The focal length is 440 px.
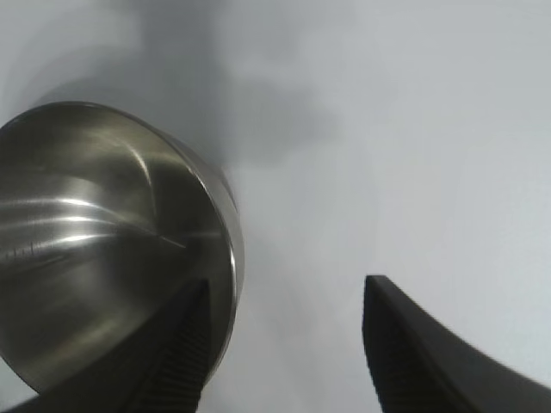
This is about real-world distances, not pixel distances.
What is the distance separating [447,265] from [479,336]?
0.05 meters

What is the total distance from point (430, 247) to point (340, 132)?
0.331 feet

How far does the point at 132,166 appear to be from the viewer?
1.098 feet

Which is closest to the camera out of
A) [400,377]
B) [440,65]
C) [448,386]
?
[448,386]

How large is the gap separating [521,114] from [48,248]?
335 millimetres

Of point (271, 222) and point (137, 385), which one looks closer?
point (137, 385)

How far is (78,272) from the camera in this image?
13.05 inches

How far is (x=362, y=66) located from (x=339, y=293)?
0.16 m

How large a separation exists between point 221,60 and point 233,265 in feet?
0.51

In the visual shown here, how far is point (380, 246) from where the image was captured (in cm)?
31.3

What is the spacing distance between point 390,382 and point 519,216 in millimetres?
238

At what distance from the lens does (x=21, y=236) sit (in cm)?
30.3

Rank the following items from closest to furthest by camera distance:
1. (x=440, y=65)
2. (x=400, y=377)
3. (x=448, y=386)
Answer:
(x=448, y=386), (x=400, y=377), (x=440, y=65)

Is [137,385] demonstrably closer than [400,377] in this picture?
Yes

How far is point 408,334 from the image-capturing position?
8.7 cm

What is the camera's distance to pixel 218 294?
317 millimetres

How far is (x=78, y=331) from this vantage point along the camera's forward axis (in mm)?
313

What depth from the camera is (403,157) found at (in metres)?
0.31

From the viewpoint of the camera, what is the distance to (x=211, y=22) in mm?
326

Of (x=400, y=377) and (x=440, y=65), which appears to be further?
(x=440, y=65)

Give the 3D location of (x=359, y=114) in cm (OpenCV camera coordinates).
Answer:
(5.7, -5.7, 31.0)

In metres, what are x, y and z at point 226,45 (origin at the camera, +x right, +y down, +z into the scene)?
(-0.038, -0.111, 0.325)

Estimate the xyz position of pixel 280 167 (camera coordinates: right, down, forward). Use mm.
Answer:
(1, -22, 324)
